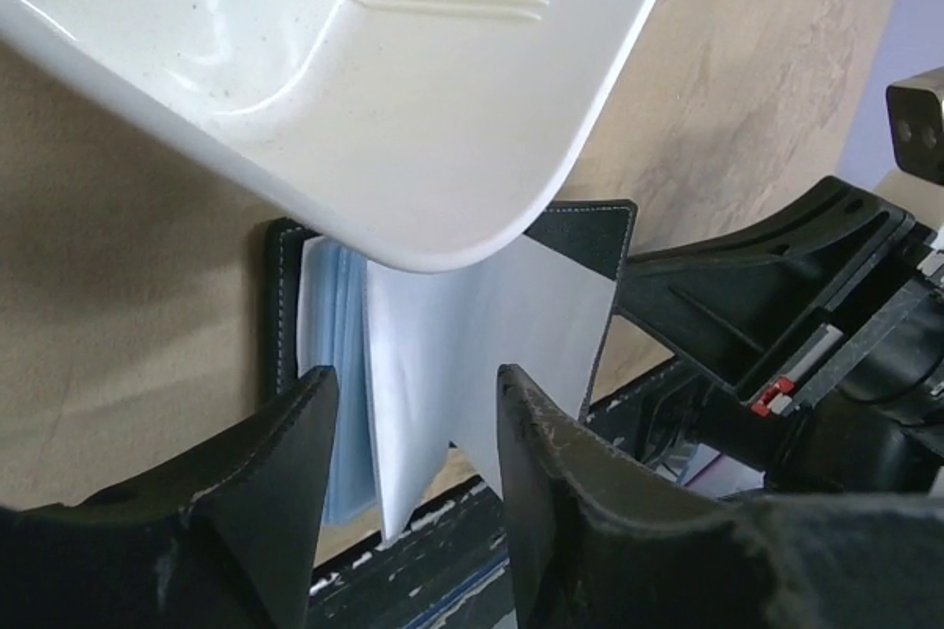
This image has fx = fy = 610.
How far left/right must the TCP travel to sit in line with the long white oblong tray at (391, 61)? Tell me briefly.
Approximately 5mm to the left.
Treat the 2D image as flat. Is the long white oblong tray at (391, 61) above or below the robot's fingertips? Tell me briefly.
In the 2D image, the long white oblong tray at (391, 61) is above the robot's fingertips.
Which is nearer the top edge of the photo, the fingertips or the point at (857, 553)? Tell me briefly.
The fingertips are nearer the top of the photo than the point at (857, 553).
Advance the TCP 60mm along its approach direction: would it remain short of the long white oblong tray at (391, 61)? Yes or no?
No.
